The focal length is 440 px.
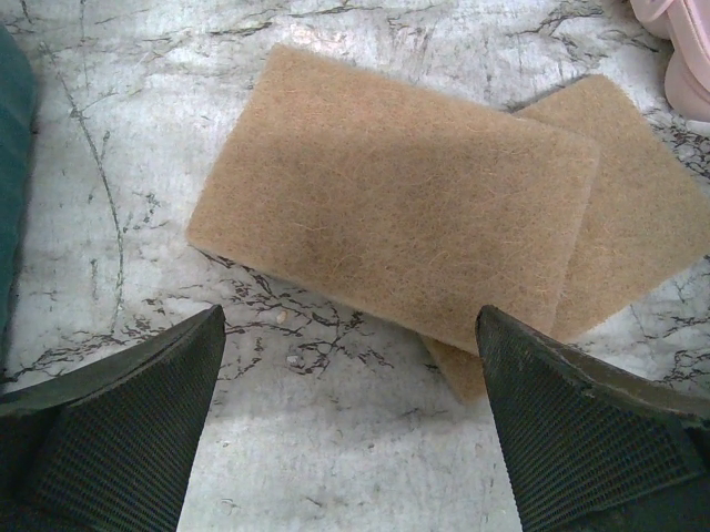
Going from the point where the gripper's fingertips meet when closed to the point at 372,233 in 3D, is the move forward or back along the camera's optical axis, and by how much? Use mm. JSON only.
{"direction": "forward", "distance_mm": 24}

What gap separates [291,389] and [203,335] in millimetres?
57

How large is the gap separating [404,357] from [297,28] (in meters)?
0.169

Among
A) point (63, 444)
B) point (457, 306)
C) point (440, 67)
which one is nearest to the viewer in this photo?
point (63, 444)

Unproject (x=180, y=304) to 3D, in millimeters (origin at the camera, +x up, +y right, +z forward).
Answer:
(-15, -73, 178)

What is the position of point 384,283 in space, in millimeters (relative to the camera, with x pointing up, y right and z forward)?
(-6, 10, 168)

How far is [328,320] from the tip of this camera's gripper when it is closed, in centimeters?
3.3

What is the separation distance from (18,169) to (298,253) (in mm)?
121

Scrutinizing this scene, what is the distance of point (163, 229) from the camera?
186 mm

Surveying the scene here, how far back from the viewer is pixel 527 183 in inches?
6.90

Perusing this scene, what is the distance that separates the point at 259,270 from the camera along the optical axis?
0.568 ft

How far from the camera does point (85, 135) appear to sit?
0.194m

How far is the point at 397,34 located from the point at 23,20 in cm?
18.1

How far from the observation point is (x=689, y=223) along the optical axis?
19.6 centimetres

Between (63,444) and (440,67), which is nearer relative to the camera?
(63,444)

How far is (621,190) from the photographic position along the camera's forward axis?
19.6 cm

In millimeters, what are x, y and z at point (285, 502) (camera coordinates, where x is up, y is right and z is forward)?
(-88, -27, 162)

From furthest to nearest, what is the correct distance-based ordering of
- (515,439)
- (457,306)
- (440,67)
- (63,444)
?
(440,67)
(457,306)
(515,439)
(63,444)

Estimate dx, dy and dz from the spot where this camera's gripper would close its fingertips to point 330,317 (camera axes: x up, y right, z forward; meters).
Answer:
(-0.002, -0.006, 0.032)

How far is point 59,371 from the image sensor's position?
0.168 m

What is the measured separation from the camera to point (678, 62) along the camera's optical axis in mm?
198

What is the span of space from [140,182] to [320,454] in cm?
13.8

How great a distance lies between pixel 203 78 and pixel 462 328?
165 mm

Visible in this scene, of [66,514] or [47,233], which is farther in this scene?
[47,233]

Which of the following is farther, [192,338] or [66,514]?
[192,338]

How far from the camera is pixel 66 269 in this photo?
0.585ft

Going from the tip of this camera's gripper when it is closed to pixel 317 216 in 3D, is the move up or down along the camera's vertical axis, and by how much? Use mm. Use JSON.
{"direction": "up", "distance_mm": 39}
